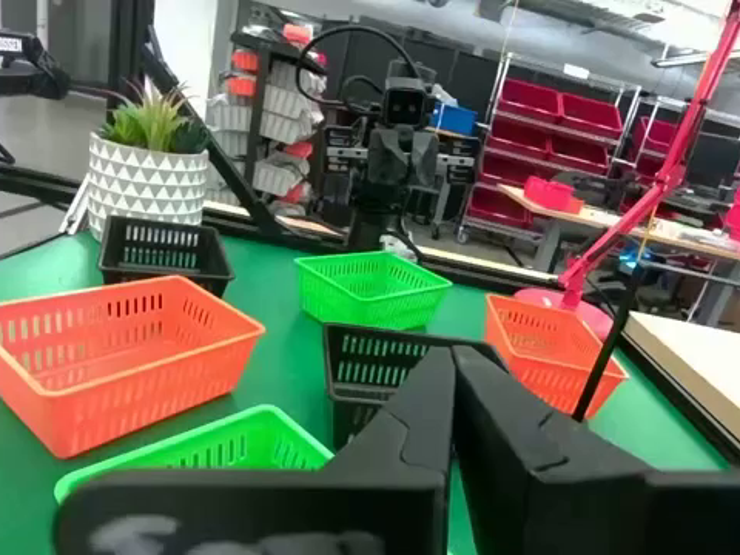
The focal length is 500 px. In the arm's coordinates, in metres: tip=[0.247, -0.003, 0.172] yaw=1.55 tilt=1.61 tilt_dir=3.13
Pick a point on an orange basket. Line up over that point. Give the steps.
Orange basket: pixel (111, 355)
Going straight down, the gripper lands: below the picture
Offset right in the picture ≈ -0.196 m
Offset up in the picture ≈ 0.243 m
Picture right, in the arm's axes = (cos(yaw), sin(yaw)) = (cos(1.55), sin(1.55)) = (0.021, 1.000)
Picture up, in the arm's axes = (-sin(yaw), cos(yaw)) = (-1.000, 0.021)
Move = offset right × picture right + offset up × picture up = -0.196 × (0.021, 1.000) + 0.243 × (-1.000, 0.021) = (-0.247, -0.191) m
Goal = tip + move = (0.247, -0.003) + (-0.247, -0.191) = (0.000, -0.194) m
Distance to move = √((-0.247)² + (-0.191)²) = 0.312 m
Lined up before moving (within 0.02 m)? 0.312 ≥ 0.02, so no
